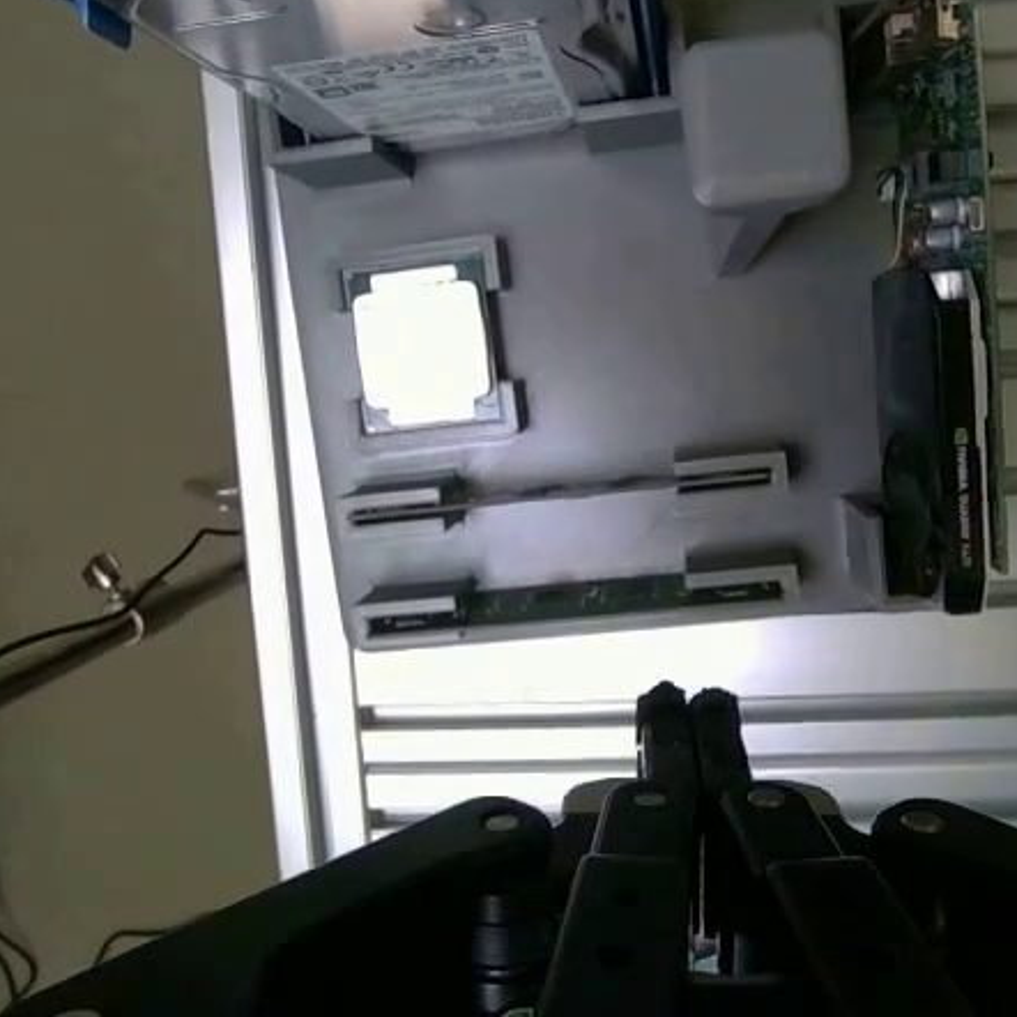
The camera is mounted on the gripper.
Suppose the square silver processor near column 417, row 302 and the hard drive near column 406, row 28 were shifted, keeping their distances from the camera, so it looked straight through both. Which would be at the back, the square silver processor near column 417, row 302 or the hard drive near column 406, row 28?
Answer: the square silver processor
For which would a laser rangefinder at the camera measure a shorter light flight time: the hard drive near column 406, row 28 or the square silver processor near column 417, row 302?
Answer: the hard drive
